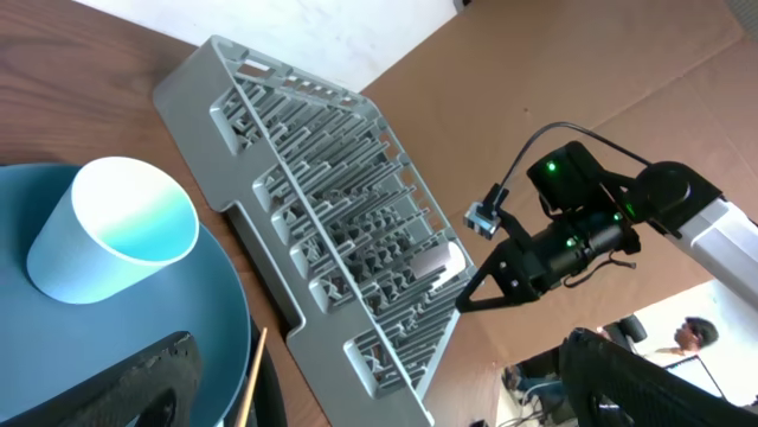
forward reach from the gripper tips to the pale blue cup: 17.4 cm
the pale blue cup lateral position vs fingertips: left: 19.2 cm
